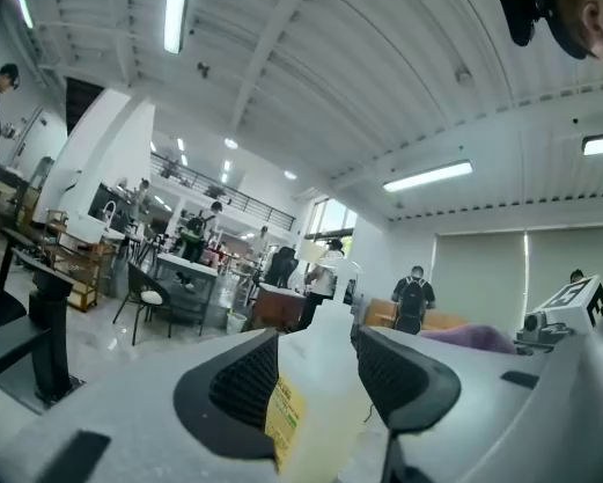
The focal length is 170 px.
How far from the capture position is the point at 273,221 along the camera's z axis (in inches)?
211.48

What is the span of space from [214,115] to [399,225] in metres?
4.364

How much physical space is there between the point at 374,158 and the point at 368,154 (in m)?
0.107

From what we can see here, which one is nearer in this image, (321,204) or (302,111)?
(302,111)

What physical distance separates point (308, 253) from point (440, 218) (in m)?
3.558

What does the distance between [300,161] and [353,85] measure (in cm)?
164.4

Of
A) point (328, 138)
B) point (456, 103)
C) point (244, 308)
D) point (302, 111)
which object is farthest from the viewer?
point (244, 308)

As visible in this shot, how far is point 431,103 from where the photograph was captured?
1220 millimetres

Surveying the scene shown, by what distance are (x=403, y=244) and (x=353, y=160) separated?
236.5cm

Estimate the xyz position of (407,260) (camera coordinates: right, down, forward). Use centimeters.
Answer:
(237.7, 41.7, 350.3)

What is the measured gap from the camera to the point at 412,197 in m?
2.872

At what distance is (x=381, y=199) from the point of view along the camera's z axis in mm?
3361

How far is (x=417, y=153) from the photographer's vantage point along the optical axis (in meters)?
1.892

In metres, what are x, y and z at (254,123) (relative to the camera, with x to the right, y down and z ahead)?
(-0.756, -1.806, 2.381)

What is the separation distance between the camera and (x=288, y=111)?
79.42 inches

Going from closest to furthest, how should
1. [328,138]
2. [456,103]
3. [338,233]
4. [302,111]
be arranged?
1. [456,103]
2. [302,111]
3. [328,138]
4. [338,233]

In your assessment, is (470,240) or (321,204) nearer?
(470,240)

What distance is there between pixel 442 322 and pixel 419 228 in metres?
2.051

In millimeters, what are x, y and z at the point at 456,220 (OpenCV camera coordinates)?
(3038, -425, 2696)

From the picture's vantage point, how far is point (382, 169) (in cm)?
234.7

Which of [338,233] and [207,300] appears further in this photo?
[338,233]

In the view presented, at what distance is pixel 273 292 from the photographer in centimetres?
226.7

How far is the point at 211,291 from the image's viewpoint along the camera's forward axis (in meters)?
2.037
